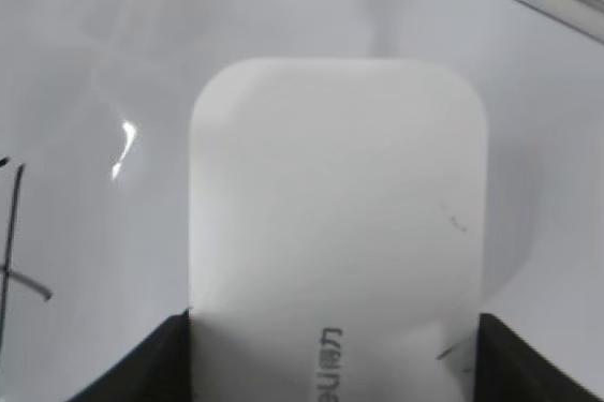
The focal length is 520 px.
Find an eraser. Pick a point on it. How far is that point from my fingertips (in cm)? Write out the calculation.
Where the fingertips would meet: pixel (328, 347), depth: about 12.1 cm
Eraser: pixel (337, 247), depth: about 10.4 cm
Ahead = object depth - fingertip depth = 10.4 - 12.1 = -1.7 cm
Right of the fingertips: about 0.2 cm
Down from the fingertips: about -2.4 cm
Total distance = sqrt(ahead^2 + right^2 + down^2) = sqrt((-1.7)^2 + 0.2^2 + (-2.4)^2) = 2.9 cm
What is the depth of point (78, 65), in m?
0.22
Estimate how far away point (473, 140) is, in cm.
10.0
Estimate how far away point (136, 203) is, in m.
0.22
